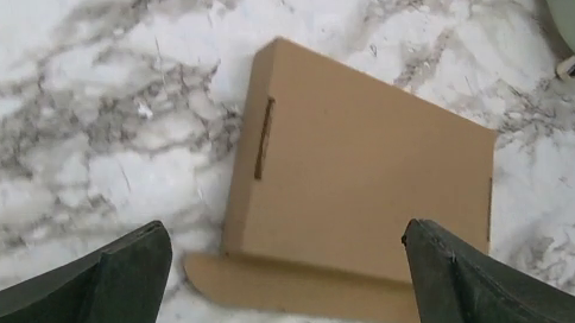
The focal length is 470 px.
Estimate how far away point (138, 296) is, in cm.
12.0
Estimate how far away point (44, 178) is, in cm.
23.2
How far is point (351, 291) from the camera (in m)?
0.315
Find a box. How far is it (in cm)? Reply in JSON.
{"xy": [345, 157], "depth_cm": 29.3}
